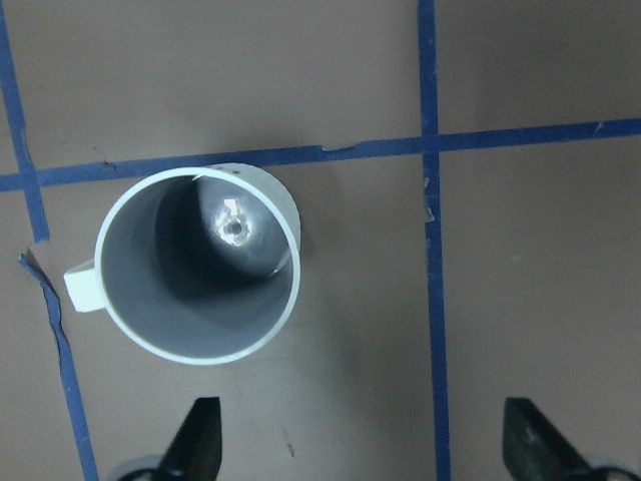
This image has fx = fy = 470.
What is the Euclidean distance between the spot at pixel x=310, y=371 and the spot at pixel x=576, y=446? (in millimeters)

Approximately 193 mm.

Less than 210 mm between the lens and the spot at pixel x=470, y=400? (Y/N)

N.

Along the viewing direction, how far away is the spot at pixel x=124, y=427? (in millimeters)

Approximately 311 mm.

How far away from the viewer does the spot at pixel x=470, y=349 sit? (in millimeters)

Approximately 304 mm.

